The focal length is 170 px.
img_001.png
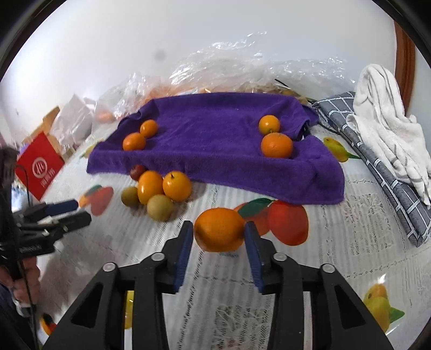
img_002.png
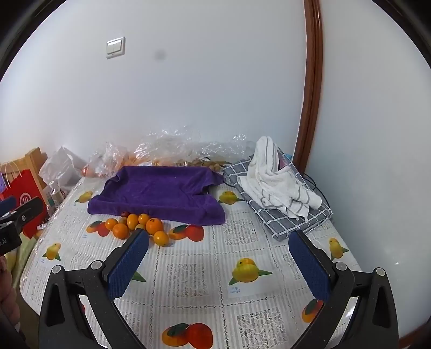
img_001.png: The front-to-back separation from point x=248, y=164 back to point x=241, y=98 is 13.5 cm.
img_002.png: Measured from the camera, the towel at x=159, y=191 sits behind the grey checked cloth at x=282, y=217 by 10.1 cm.
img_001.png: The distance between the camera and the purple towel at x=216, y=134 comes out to 25.5 cm.
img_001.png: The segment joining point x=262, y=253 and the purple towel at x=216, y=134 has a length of 21.1 cm.
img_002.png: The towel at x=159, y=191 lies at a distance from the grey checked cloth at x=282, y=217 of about 36.4 cm.
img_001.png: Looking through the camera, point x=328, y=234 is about 13.3 cm away.
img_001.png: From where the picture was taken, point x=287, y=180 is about 15.7 cm away.
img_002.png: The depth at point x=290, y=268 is 29.1 cm.
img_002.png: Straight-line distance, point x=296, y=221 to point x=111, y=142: 69.8 cm.
